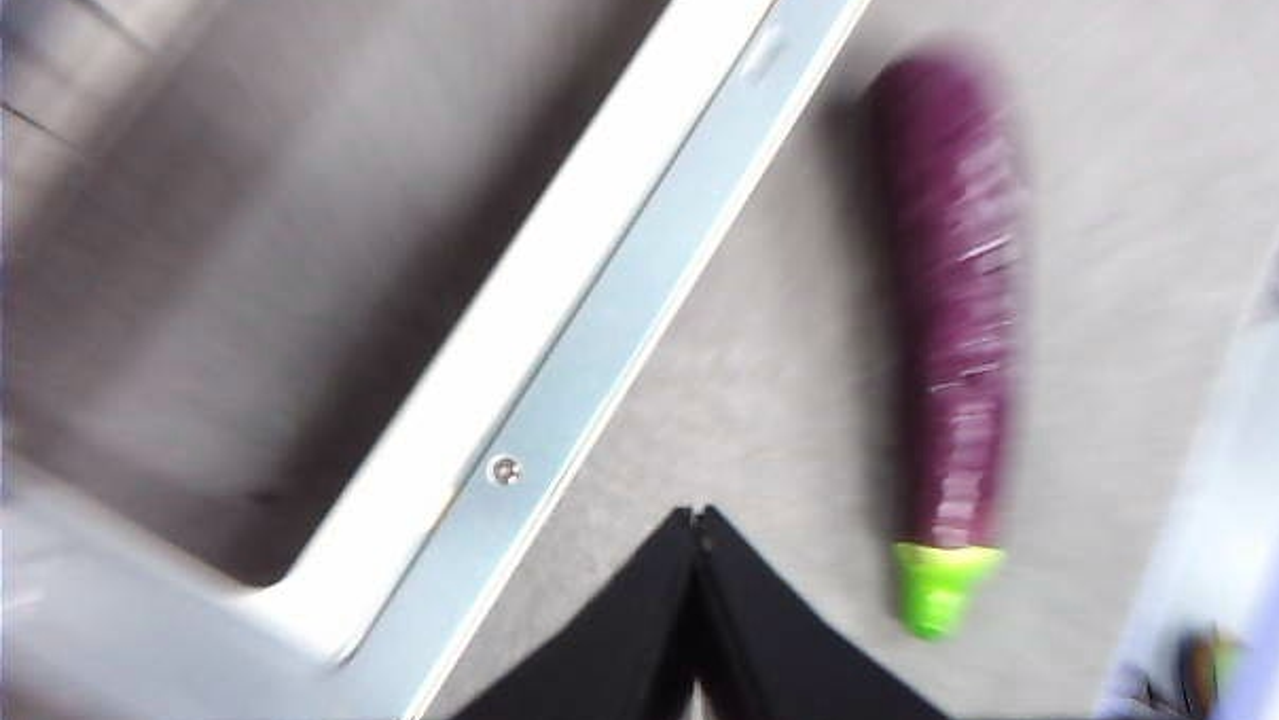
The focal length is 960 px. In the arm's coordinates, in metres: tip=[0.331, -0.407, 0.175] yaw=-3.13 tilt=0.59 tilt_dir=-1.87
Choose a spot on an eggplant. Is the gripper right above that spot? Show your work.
Eggplant: at (947, 331)
Where the gripper would land: (583, 555)
Gap right in the picture ~ 0.099 m
Gap up in the picture ~ 0.062 m
Picture right, in the arm's axes = (cos(yaw), sin(yaw)) = (cos(-3.13), sin(-3.13)) = (-1.000, -0.012)
Picture up, in the arm's axes = (-sin(yaw), cos(yaw)) = (0.012, -1.000)
Move = gap right * picture right + gap up * picture up = 0.099 * (-1.000, -0.012) + 0.062 * (0.012, -1.000) = (-0.098, -0.063) m
New position = tip + move = (0.331, -0.407) + (-0.098, -0.063) = (0.233, -0.470) m
Distance to move = sqrt((-0.098)**2 + (-0.063)**2) = 0.117 m
Lined up (within 0.02 m)? 0.117 >= 0.02, so no
